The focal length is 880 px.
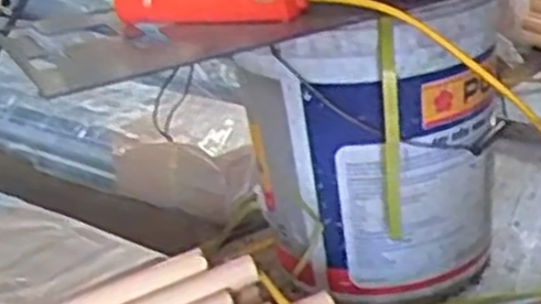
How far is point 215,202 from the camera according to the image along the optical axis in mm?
1140

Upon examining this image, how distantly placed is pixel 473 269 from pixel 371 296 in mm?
127

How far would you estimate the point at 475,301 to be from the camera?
923 mm

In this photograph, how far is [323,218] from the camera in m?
0.907

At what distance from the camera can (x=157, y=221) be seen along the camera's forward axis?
3.852ft

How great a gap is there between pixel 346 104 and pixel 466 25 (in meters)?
0.137

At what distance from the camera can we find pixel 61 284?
90.5 centimetres

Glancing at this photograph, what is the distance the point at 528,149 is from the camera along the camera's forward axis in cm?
123.0

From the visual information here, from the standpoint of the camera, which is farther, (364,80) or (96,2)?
(96,2)

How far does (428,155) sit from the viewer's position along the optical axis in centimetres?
86.8

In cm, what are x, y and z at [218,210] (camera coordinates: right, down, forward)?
(-6.3, 7.4, 113.4)

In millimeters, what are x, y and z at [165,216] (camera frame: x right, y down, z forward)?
(-132, 84, 1179)

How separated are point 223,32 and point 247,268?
0.231 metres

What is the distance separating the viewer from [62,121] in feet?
4.434

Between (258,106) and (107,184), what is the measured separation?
1.430 feet

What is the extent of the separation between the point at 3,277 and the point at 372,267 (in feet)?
1.226

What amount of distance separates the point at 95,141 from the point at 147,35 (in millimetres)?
580

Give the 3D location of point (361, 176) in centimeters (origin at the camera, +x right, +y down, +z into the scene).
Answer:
(9.0, 2.4, 86.6)

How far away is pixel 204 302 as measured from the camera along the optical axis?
82.0 centimetres
